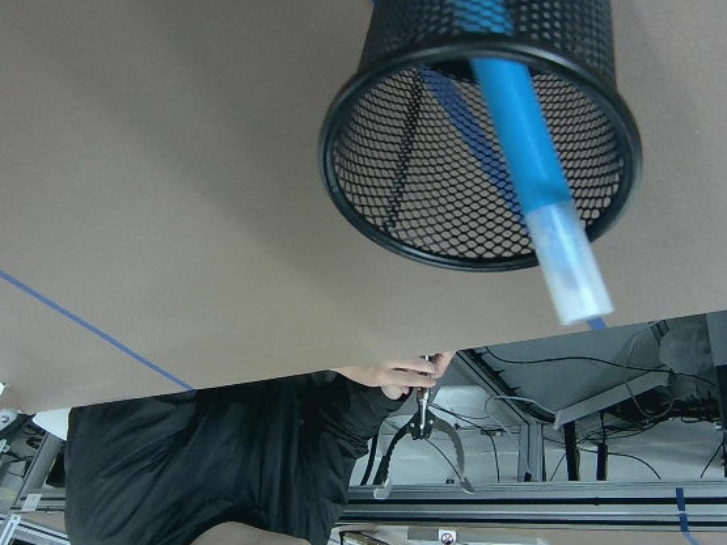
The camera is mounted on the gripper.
true distance the surface at (391, 225) to the surface at (55, 50) ... 200 millimeters.
true distance the surface at (16, 290) to the surface at (256, 502) ... 609 millimeters.
true distance the surface at (184, 15) to the surface at (178, 443) ... 819 millimeters.
farther from lens, the surface at (391, 225) or the surface at (16, 290) ... The surface at (16, 290).
the surface at (178, 443) camera depth ... 960 millimeters.
range to the surface at (249, 94) ... 301 millimeters.
farther target (the surface at (256, 502), the surface at (184, 15)) ... The surface at (256, 502).
